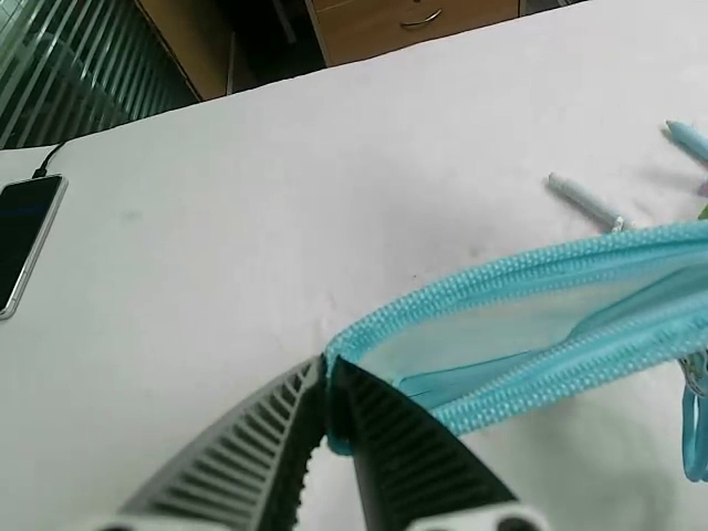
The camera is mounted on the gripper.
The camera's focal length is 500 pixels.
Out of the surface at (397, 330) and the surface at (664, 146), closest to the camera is the surface at (397, 330).
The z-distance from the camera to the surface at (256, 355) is 37 centimetres.
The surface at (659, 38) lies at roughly 43 centimetres from the camera.
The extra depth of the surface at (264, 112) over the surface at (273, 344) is 15 centimetres.
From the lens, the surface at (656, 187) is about 36 centimetres away.
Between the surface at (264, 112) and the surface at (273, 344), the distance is 26 centimetres.
